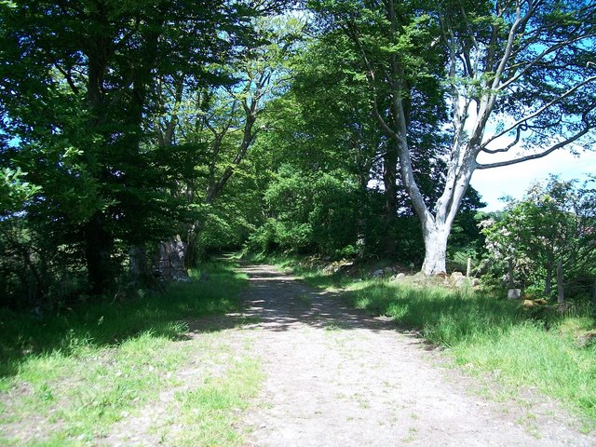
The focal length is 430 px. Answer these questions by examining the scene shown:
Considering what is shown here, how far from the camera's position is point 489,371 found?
5.82 meters

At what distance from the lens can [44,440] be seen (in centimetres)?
372

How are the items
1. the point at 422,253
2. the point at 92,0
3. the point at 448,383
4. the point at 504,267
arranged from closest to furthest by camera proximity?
the point at 448,383 < the point at 92,0 < the point at 504,267 < the point at 422,253

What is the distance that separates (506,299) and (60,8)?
12230 millimetres

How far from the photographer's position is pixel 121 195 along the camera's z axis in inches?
368

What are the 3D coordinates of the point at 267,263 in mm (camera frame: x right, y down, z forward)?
(-2754, 3601, 39281)

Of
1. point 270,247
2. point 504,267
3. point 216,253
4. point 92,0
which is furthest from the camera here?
point 216,253

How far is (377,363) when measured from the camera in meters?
6.54

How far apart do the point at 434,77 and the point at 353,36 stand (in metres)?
4.67

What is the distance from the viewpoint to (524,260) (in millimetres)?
11953

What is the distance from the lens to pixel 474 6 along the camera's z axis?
50.8ft

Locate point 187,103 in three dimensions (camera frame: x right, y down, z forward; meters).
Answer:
(-4.89, -5.30, 19.12)

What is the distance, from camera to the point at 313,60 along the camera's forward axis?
16969 millimetres

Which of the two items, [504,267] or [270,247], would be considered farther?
[270,247]

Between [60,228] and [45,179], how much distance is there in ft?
11.1

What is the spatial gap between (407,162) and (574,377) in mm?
12966

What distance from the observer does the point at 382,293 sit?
1305cm

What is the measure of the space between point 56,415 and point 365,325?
6.77 meters

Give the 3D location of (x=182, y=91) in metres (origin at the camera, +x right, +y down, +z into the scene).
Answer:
(-4.35, -4.95, 16.20)

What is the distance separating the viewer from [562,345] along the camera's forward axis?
6.39m

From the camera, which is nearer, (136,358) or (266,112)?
(136,358)

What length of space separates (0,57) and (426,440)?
7.68 meters

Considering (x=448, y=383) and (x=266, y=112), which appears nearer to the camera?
(x=448, y=383)
